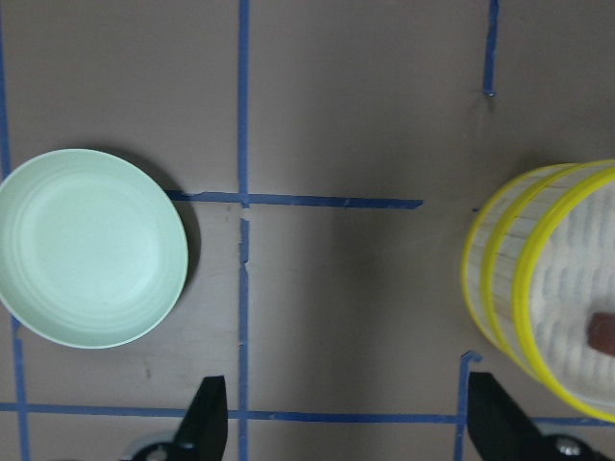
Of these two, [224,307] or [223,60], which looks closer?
[223,60]

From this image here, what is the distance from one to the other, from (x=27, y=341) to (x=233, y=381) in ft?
0.745

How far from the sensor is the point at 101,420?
1.614 ft

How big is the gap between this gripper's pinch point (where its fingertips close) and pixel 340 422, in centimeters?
37.1

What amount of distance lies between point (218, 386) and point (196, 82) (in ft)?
1.237

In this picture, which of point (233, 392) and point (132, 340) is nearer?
point (132, 340)

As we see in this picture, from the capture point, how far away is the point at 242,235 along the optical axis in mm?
469

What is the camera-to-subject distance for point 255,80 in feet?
1.476

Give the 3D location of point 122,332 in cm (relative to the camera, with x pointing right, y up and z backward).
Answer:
(-19.7, -10.8, -46.4)

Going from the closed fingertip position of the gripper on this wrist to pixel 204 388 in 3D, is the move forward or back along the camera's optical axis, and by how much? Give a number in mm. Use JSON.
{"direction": "back", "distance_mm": 21}

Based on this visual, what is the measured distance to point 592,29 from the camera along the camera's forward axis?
1.472 feet

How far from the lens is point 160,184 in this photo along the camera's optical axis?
461 millimetres

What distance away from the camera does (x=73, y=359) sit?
483mm

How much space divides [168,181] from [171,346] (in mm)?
178

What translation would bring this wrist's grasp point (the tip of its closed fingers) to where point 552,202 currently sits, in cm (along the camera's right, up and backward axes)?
(18.7, 8.1, -20.7)

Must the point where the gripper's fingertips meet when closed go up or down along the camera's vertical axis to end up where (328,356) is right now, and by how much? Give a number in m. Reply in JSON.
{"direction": "down", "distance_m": 0.081}

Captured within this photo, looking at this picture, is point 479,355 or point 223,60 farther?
point 479,355

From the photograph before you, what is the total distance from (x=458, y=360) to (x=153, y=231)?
35.7cm

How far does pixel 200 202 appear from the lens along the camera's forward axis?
0.463 meters

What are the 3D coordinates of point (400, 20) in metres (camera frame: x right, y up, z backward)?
(0.089, 0.210, -0.445)

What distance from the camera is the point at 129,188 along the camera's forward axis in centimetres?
45.6

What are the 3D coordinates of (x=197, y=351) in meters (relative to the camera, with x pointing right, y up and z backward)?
(-0.124, -0.133, -0.484)

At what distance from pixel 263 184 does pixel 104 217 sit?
0.553 ft

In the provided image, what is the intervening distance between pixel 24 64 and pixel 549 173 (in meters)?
0.522

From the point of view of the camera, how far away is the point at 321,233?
1.542 ft
